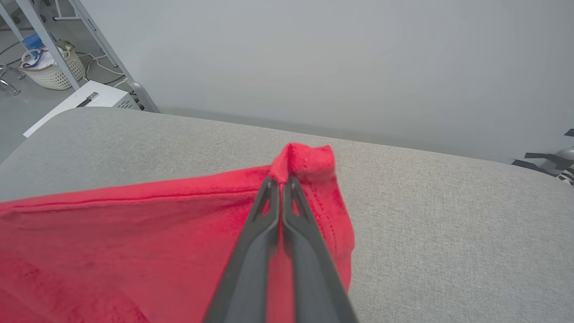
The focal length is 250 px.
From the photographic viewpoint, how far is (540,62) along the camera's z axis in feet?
1.398

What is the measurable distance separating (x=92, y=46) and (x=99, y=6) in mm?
1296

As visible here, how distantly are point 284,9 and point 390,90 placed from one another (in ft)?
0.906

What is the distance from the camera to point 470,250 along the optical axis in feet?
1.052

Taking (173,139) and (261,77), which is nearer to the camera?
(173,139)

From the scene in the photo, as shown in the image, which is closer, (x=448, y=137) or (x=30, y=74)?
(x=448, y=137)

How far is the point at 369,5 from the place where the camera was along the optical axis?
432mm

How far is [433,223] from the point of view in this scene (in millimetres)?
342

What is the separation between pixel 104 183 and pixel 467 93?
70.3 cm

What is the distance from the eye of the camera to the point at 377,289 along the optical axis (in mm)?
299

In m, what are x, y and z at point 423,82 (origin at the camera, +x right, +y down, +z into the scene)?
(0.275, -0.159, 0.522)

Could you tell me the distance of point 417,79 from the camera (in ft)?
1.697

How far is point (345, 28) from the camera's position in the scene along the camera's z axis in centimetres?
47.6

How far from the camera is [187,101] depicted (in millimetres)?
815

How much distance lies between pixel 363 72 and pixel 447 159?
24.1 cm

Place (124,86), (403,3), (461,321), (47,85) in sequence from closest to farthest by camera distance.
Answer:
1. (461,321)
2. (403,3)
3. (124,86)
4. (47,85)

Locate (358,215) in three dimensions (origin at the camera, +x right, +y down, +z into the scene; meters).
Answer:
(0.097, 0.074, 0.354)

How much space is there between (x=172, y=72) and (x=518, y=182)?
81.7 centimetres

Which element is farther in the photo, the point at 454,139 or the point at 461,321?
the point at 454,139

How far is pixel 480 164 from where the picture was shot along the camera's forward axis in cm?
41.2

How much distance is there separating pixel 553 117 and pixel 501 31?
0.763 ft

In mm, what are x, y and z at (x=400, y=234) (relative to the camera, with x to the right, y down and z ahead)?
(146, 94, 336)

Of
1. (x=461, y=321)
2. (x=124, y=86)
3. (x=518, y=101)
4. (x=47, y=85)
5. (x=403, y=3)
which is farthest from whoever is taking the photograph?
(x=47, y=85)
